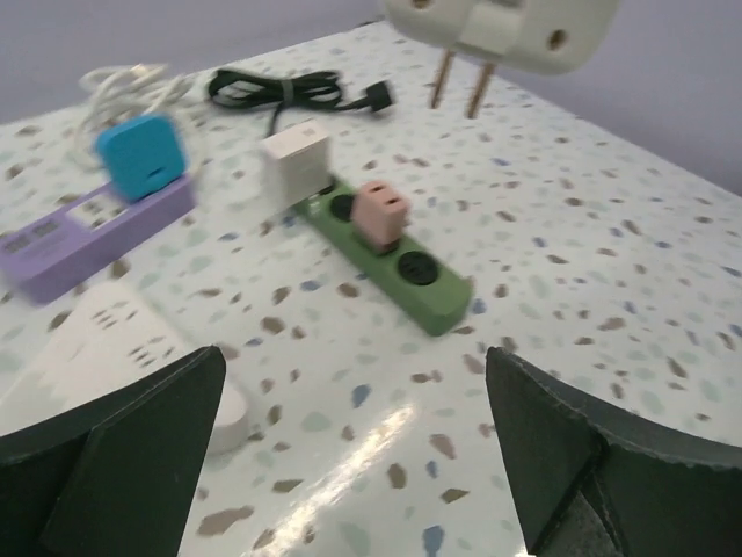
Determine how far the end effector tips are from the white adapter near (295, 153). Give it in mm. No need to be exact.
257 millimetres
